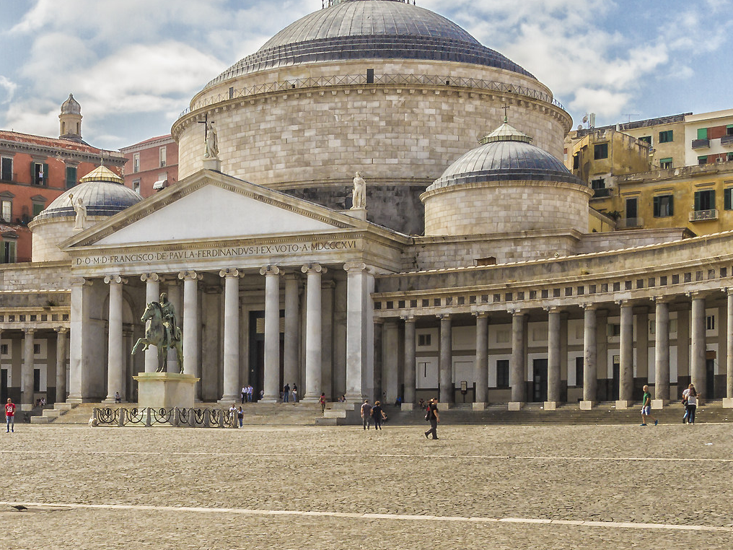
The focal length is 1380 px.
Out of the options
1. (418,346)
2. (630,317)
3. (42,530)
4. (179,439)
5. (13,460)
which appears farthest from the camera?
(418,346)

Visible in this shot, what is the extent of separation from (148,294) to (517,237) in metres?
17.2

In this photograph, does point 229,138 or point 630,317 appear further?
point 229,138

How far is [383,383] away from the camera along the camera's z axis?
6580 cm

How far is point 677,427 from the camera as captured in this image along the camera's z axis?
1609 inches

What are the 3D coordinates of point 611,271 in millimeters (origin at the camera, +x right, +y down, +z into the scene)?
(9609, -145, 56703)

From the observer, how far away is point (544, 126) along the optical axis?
78958 mm

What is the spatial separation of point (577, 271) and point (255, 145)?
79.1 ft

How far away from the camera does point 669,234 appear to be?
65.4m

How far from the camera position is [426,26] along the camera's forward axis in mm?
77472

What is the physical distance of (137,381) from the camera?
6035 centimetres

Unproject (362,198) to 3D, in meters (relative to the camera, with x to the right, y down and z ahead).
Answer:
(-0.22, -3.56, 64.80)

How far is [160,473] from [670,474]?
9.32 metres

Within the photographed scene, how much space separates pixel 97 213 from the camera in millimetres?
76498

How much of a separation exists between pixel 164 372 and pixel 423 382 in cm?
1539

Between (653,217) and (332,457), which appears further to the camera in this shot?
(653,217)

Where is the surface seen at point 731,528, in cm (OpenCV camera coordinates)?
(449, 316, 1790)

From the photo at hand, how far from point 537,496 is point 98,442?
19364 millimetres

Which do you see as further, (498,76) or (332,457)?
(498,76)

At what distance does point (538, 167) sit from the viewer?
2610 inches

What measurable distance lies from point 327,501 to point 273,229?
42.5 metres

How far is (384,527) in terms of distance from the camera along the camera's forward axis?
17938 millimetres

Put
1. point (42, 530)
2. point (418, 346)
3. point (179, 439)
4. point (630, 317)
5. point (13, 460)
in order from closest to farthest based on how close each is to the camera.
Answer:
point (42, 530) < point (13, 460) < point (179, 439) < point (630, 317) < point (418, 346)
